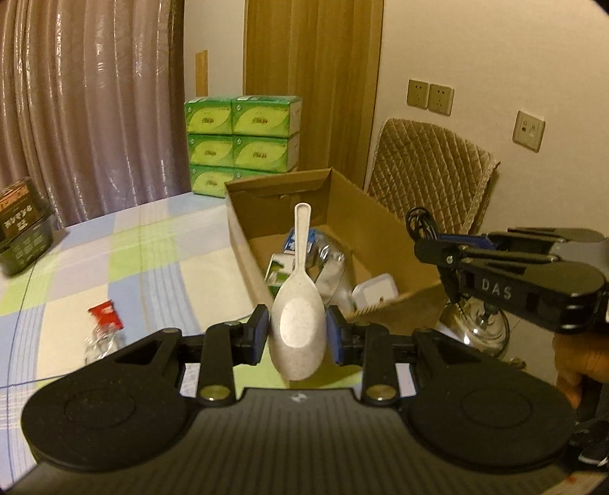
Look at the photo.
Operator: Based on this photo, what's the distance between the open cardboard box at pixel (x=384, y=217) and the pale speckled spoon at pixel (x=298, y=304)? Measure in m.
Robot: 0.301 m.
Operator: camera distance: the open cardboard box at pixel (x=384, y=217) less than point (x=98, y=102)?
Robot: Yes.
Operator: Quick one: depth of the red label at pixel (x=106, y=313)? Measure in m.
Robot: 0.352 m.
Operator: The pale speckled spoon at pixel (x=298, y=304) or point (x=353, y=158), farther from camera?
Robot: Point (x=353, y=158).
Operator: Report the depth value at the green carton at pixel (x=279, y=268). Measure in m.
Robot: 0.419 m.
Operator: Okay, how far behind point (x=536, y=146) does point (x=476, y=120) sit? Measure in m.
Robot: 0.127 m.
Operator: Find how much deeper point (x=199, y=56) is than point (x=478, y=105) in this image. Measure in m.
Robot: 0.215 m.
